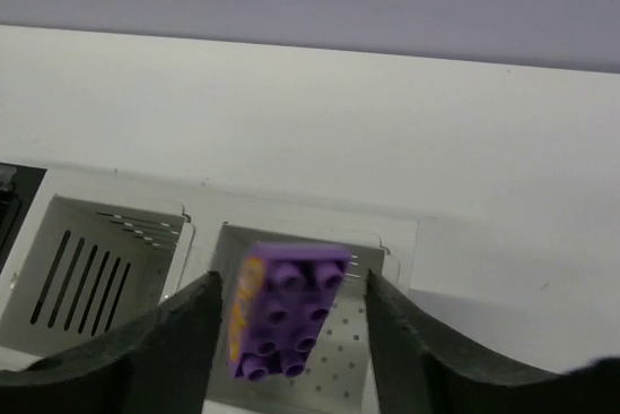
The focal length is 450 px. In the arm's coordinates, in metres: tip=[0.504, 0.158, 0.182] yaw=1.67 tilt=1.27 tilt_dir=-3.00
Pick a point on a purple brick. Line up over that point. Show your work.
Purple brick: pixel (281, 312)
Where the gripper would land: (291, 284)
Error right in the image ≈ -0.005 m
Error up in the image ≈ -0.008 m
Image right, in the arm's axes = (cos(yaw), sin(yaw)) = (cos(1.67), sin(1.67)) = (-0.099, 0.995)
Image up, in the arm's axes = (-sin(yaw), cos(yaw)) = (-0.995, -0.099)
Move = error right × image right + error up × image up = -0.005 × (-0.099, 0.995) + (-0.008) × (-0.995, -0.099) = (0.008, -0.004) m
Target = tip + move = (0.504, 0.158) + (0.008, -0.004) = (0.512, 0.154) m
Distance to move = √(0.008² + (-0.004)²) = 0.009 m
Lined up already (within 0.02 m)? 0.009 < 0.02, so yes
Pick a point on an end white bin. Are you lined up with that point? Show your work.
End white bin: pixel (332, 380)
Where the gripper would land: (291, 284)
Error right in the image ≈ 0.000 m
Error up in the image ≈ -0.021 m
Image right, in the arm's axes = (cos(yaw), sin(yaw)) = (cos(1.67), sin(1.67)) = (-0.099, 0.995)
Image up, in the arm's axes = (-sin(yaw), cos(yaw)) = (-0.995, -0.099)
Move = error right × image right + error up × image up = 0.000 × (-0.099, 0.995) + (-0.021) × (-0.995, -0.099) = (0.021, 0.002) m
Target = tip + move = (0.504, 0.158) + (0.021, 0.002) = (0.525, 0.160) m
Distance to move = √(0.021² + 0.002²) = 0.021 m
Lined up (within 0.02 m)? 0.021 ≥ 0.02, so no
